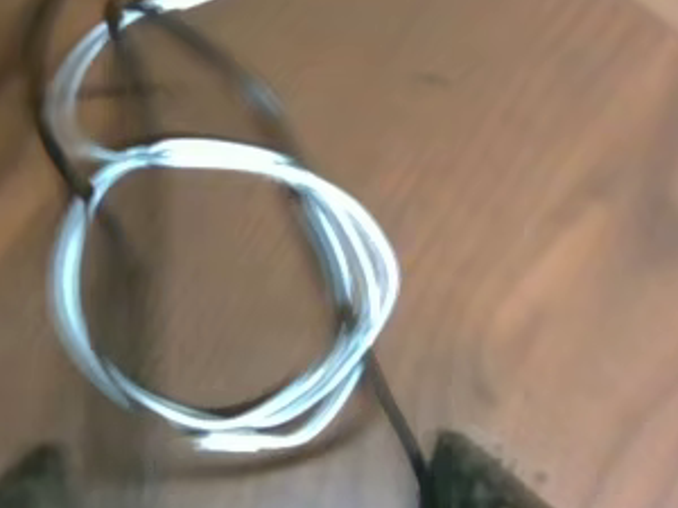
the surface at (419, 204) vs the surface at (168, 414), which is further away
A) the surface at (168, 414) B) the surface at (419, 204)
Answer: B) the surface at (419, 204)
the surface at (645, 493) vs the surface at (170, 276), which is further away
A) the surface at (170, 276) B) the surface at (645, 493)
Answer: B) the surface at (645, 493)
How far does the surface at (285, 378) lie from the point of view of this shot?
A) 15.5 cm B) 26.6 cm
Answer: B) 26.6 cm
